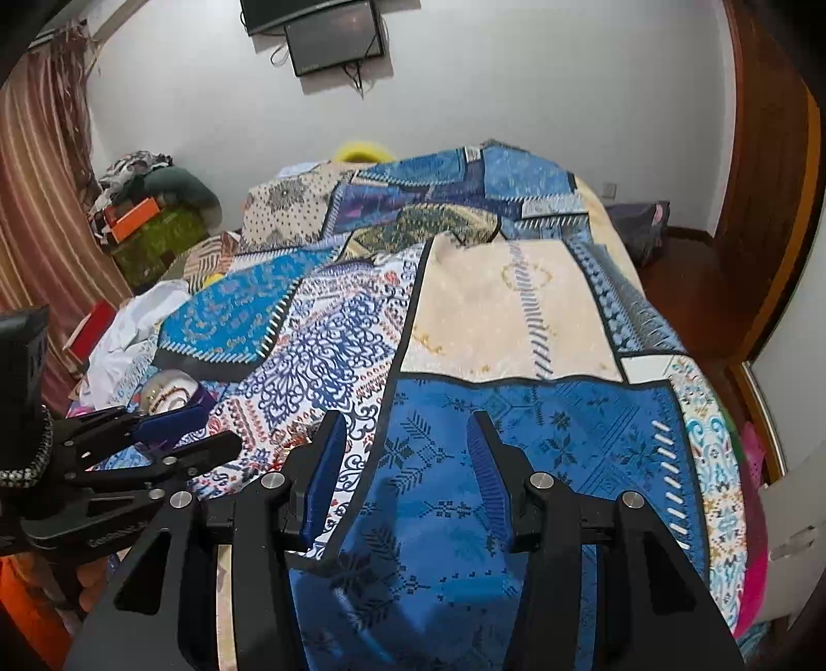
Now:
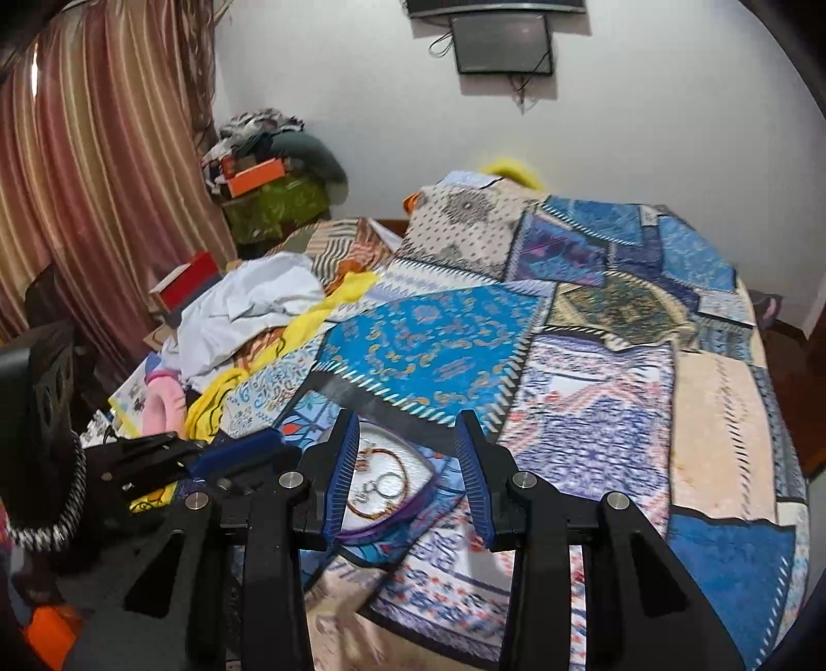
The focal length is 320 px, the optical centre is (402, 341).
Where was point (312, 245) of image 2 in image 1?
[187, 269]
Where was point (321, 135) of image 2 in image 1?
[188, 165]
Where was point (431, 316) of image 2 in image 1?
[233, 287]
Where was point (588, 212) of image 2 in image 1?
[411, 167]
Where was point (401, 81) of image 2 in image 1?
[249, 97]
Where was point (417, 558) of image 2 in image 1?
hidden
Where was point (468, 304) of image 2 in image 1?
[268, 270]
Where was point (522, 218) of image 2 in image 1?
[335, 189]
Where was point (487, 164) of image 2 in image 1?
[337, 153]
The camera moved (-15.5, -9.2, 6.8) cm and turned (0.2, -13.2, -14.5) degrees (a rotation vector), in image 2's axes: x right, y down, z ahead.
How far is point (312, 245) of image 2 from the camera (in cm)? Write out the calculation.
In image 1: (187, 269)
Lens distortion: too large to triangulate
Depth by eye ≈ 108.4 cm
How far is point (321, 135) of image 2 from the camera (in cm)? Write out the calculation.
In image 1: (188, 165)
Lens distortion: too large to triangulate
Depth by eye ≈ 146.1 cm
